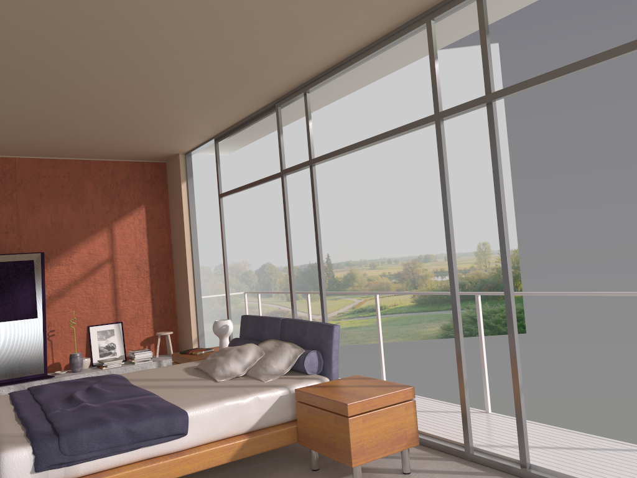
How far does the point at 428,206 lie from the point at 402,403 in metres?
21.2

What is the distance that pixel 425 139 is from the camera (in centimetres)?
2437

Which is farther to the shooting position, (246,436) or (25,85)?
(25,85)

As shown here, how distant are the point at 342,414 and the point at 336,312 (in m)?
21.2

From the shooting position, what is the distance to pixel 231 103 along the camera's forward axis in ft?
18.8

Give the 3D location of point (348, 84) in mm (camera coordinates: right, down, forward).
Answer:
(292, -1519, 5444)

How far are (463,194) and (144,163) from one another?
59.9 feet

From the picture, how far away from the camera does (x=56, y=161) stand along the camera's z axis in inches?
298

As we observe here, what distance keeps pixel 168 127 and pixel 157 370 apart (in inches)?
114

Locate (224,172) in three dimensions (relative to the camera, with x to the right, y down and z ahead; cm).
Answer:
(-432, -304, 2528)

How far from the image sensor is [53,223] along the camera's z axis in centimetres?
749

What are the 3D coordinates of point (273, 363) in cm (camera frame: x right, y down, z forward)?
(-36, 99, 437)

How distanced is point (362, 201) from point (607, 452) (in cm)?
2124

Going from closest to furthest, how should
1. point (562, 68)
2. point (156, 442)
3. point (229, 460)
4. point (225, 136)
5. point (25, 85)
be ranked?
1. point (562, 68)
2. point (156, 442)
3. point (229, 460)
4. point (25, 85)
5. point (225, 136)

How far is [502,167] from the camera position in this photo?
23987 mm

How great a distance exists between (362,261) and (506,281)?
21.0 m

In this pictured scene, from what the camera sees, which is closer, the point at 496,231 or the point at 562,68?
the point at 562,68

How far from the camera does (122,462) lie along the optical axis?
10.9 feet

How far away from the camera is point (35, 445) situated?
3.07 metres

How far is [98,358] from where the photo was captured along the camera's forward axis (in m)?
7.58

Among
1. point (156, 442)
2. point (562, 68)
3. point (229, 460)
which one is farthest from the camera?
point (229, 460)

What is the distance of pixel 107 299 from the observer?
7.79 meters

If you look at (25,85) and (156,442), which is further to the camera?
(25,85)
